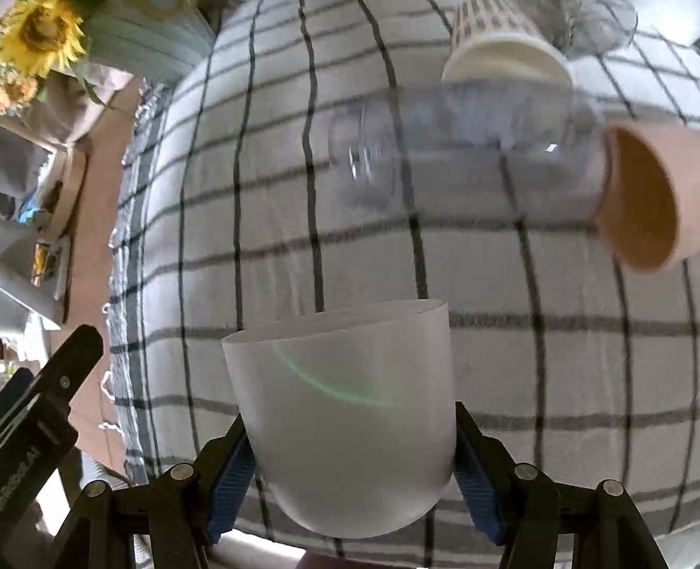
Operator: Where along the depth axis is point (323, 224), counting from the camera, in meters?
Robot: around 0.195 m
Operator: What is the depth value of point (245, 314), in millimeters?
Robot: around 206 mm
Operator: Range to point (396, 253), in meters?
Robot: around 0.177 m
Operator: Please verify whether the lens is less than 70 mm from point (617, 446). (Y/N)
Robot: N
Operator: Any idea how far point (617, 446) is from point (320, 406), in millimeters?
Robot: around 173 mm
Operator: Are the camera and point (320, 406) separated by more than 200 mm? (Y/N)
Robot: N
